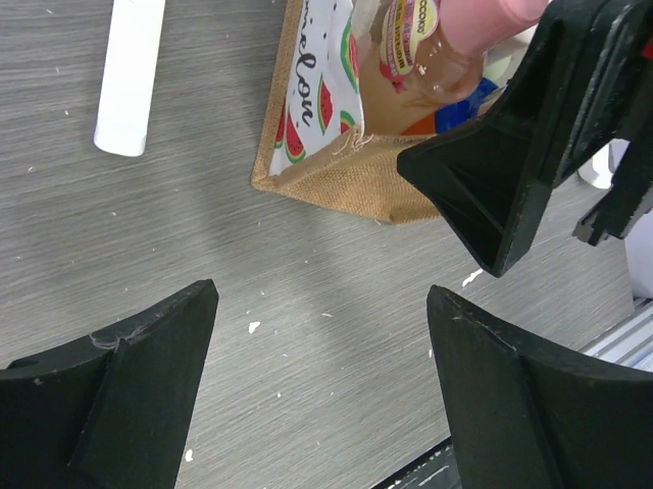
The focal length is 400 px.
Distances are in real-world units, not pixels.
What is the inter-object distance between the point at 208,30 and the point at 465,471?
315 mm

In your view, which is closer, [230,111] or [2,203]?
[2,203]

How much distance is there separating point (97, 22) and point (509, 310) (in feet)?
1.501

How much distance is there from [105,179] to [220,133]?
0.284ft

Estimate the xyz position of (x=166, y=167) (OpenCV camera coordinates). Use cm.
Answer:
(-11.4, -5.6, 28.5)

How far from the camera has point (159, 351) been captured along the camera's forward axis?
100mm

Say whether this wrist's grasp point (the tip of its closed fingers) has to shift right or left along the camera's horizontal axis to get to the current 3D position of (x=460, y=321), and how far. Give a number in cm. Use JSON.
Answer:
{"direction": "right", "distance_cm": 4.0}

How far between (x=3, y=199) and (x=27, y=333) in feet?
0.282

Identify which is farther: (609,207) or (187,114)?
(187,114)

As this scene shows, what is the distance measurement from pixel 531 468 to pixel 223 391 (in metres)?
0.271

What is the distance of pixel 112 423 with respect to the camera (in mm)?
78

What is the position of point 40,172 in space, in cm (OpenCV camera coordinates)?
(-18.3, -4.7, 25.2)

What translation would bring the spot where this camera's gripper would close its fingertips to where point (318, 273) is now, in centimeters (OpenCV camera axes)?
(-0.4, 0.6, 19.1)

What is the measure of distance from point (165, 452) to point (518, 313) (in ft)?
1.423

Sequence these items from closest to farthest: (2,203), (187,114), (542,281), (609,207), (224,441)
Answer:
(609,207) → (2,203) → (187,114) → (224,441) → (542,281)

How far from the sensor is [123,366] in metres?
0.082

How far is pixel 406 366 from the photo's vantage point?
1.264 feet

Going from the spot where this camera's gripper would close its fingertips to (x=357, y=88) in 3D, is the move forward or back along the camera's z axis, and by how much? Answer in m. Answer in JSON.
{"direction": "forward", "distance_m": 0.031}

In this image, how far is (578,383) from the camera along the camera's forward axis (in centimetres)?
6.1

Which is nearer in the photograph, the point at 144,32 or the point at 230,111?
the point at 144,32

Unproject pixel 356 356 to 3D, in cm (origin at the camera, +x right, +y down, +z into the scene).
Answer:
(2.7, 9.9, 36.0)

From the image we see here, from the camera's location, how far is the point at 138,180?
0.277 m

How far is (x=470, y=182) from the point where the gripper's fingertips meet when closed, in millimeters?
76

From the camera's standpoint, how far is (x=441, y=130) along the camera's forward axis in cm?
23.1

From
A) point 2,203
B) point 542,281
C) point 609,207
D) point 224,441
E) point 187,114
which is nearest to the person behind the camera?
point 609,207

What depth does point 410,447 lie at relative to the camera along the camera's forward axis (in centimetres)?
39.1

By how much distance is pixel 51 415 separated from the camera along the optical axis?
0.200 feet
